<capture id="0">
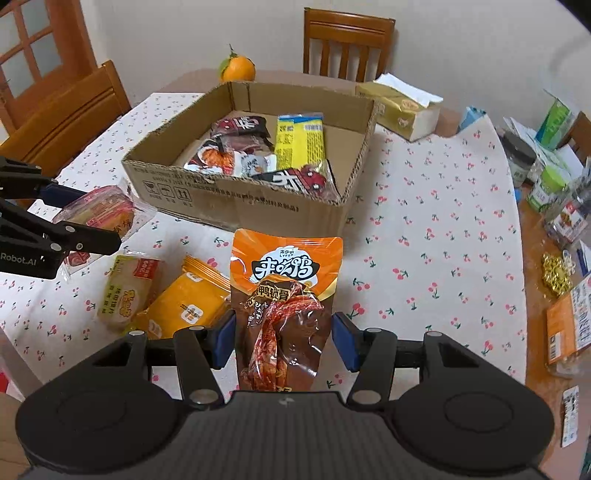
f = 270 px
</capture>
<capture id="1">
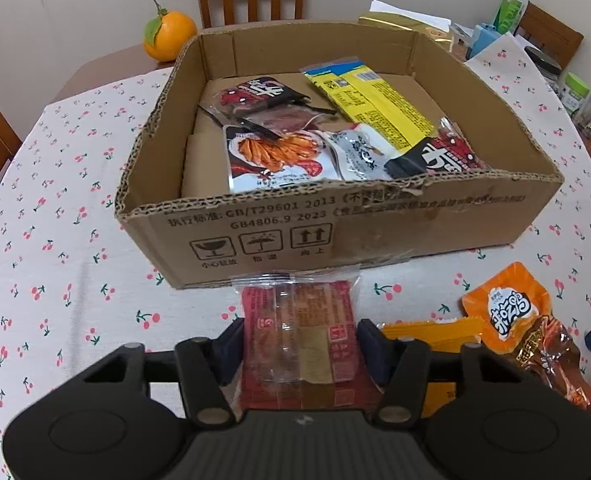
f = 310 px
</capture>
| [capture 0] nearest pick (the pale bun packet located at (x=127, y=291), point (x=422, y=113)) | The pale bun packet located at (x=127, y=291) |
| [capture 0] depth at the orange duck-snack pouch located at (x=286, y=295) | 147 mm |
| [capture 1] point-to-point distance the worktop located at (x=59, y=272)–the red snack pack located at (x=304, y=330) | 197 mm |
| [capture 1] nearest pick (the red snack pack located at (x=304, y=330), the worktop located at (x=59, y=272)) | The red snack pack |
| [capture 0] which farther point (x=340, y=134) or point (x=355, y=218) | Point (x=340, y=134) |
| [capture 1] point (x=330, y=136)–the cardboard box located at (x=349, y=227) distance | 88 mm |
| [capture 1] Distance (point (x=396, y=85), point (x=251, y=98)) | 172 mm |
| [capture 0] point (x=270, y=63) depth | 1157 mm |
